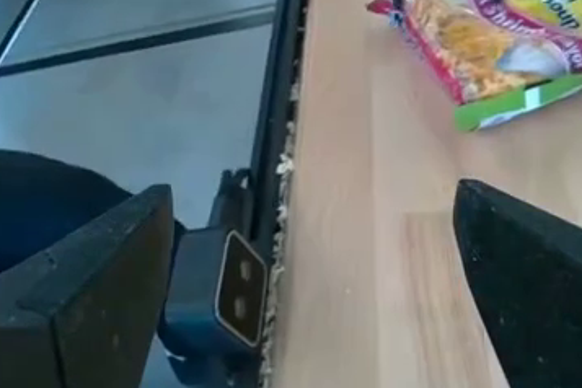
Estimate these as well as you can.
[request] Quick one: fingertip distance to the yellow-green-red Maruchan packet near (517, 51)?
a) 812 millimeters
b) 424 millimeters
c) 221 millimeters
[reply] c
